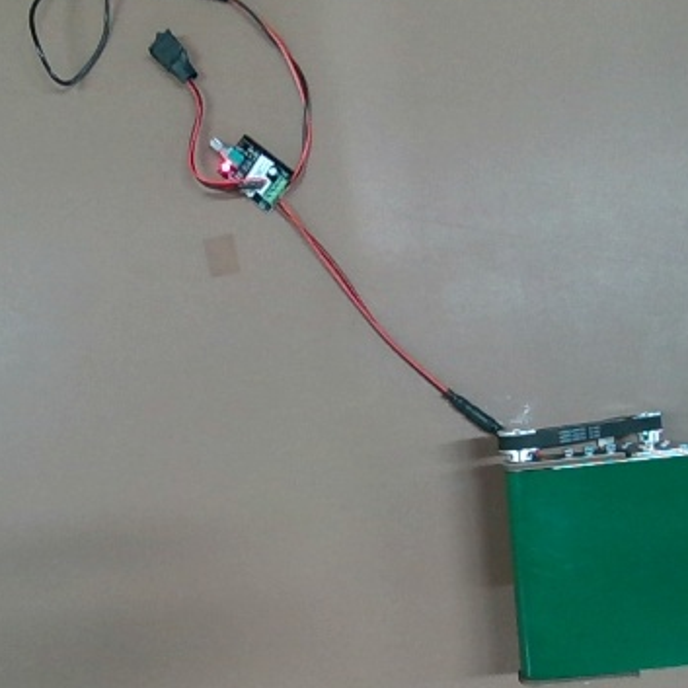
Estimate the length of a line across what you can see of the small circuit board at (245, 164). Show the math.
Real size ~ 6.5 cm
Edges: (215, 139), (281, 193)
Apparent size = sqrt((281 - 215)**2 + (193 - 139)**2) = 85 px
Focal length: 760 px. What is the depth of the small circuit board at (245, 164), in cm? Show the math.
Depth = focal length * real size / apparent size = 760 * 6.5 / 85 = 58.1 cm
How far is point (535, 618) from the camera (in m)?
0.52
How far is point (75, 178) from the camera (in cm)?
57.2
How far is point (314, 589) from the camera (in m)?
0.60
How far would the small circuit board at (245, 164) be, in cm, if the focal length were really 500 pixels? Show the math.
Depth = focal length * real size / apparent size = 500 * 6.5 / 85 = 38.2 cm
